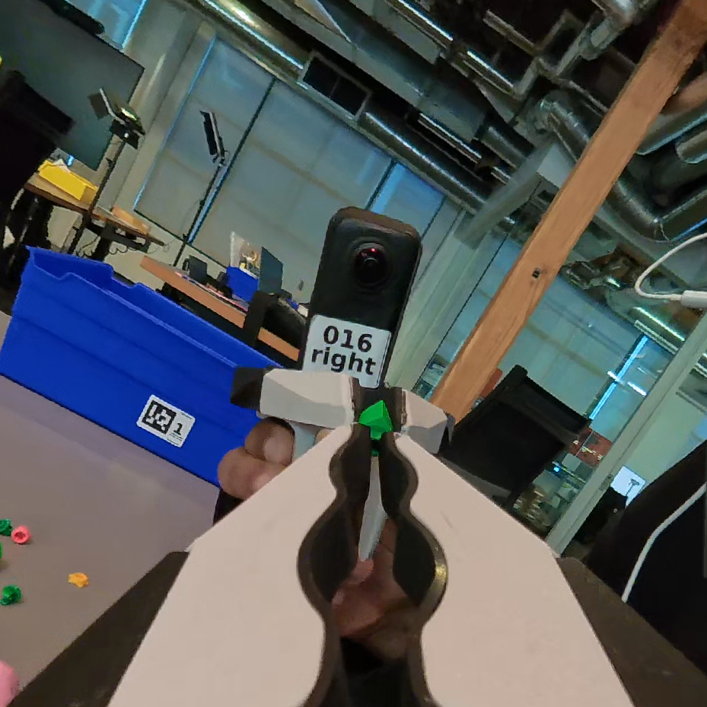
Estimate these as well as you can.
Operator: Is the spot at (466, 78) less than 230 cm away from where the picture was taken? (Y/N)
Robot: N
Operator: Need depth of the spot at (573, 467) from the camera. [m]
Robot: 4.637 m
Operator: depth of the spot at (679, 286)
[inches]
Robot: 167.4 in
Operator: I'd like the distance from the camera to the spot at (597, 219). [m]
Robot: 4.221 m
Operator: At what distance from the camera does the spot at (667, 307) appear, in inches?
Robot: 196.0 in
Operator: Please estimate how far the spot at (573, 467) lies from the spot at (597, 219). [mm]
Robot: 1780 mm
